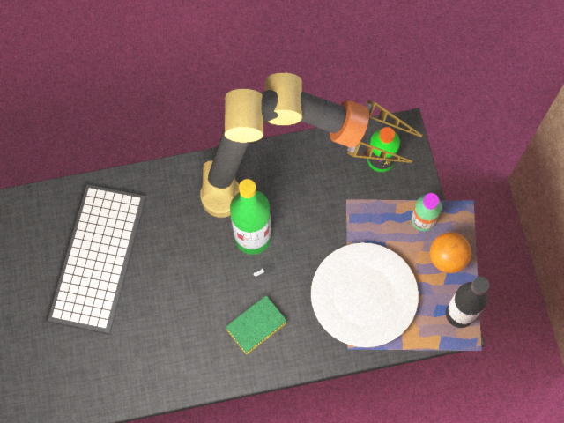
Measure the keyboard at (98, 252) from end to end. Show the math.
Real span ~ 30.1 cm
Opposite edges: (78, 328), (115, 189)
Span in the image = sqrt((115 - 78)**2 + (328 - 189)**2) = 144 px
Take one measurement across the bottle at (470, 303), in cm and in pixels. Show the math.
Real span ~ 5.5 cm
Opposite edges: (456, 292), (480, 310)
Span in the image = sqrt((480 - 456)**2 + (310 - 292)**2) = 30 px
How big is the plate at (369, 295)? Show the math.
Real span ~ 21.6 cm
Opposite edges: (311, 295), (418, 295)
Span in the image = 418 - 311 = 107 px
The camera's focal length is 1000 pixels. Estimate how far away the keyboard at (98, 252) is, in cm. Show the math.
Depth = focal length * real span / span in the image = 1000 * 30.1 / 144 = 209.0 cm
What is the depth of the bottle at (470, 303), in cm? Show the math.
Depth = focal length * real span / span in the image = 1000 * 5.5 / 30 = 183.3 cm
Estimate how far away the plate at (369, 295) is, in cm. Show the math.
Depth = focal length * real span / span in the image = 1000 * 21.6 / 107 = 201.9 cm
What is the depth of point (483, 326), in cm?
269.2
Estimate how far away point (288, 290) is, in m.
2.05
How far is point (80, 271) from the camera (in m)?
2.05
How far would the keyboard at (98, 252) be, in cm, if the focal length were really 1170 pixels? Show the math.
Depth = focal length * real span / span in the image = 1170 * 30.1 / 144 = 244.6 cm
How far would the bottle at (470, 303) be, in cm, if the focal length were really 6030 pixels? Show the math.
Depth = focal length * real span / span in the image = 6030 * 5.5 / 30 = 1105.5 cm
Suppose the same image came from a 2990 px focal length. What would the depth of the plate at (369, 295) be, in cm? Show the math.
Depth = focal length * real span / span in the image = 2990 * 21.6 / 107 = 603.6 cm
